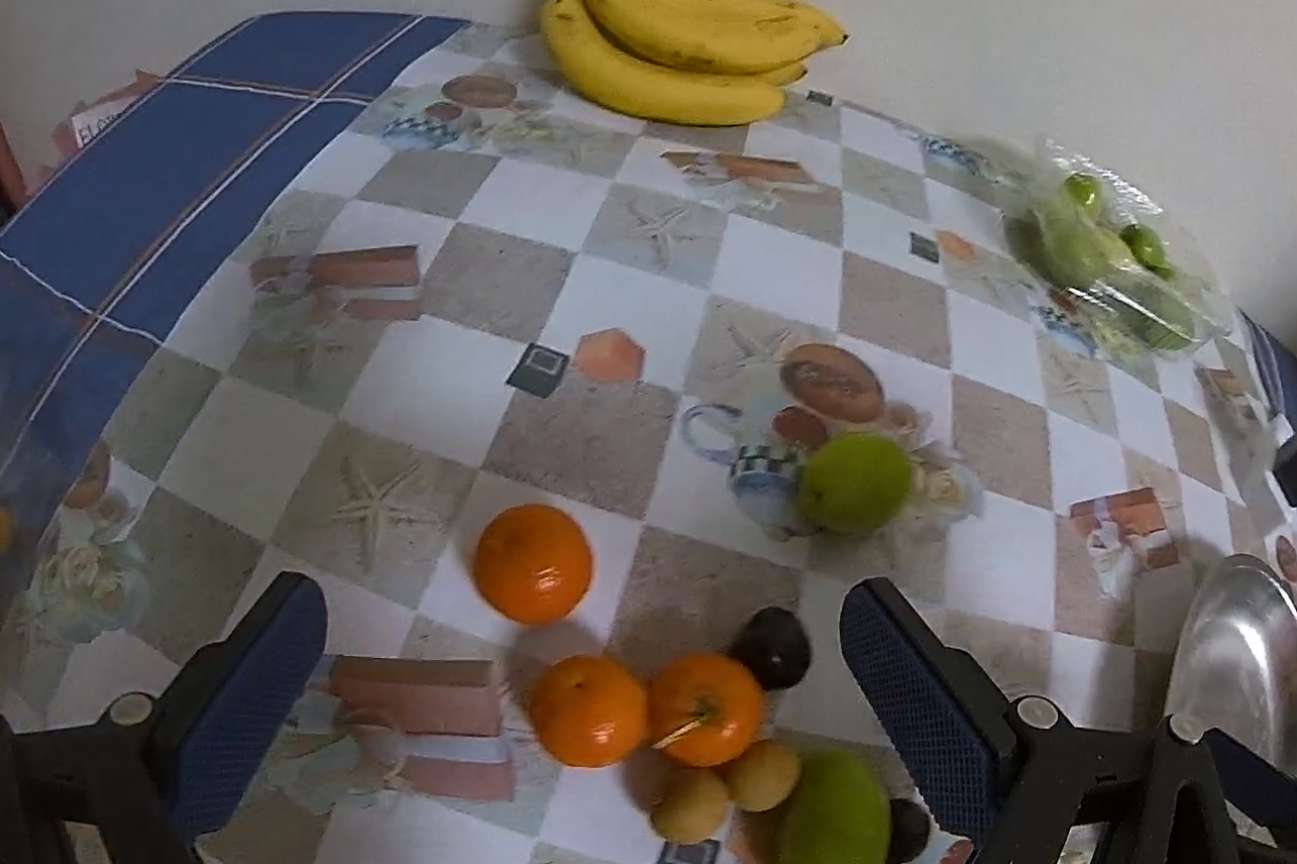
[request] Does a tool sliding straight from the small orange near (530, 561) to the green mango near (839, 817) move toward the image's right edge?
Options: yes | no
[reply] yes
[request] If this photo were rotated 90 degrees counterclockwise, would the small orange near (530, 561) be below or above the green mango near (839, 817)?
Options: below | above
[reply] below
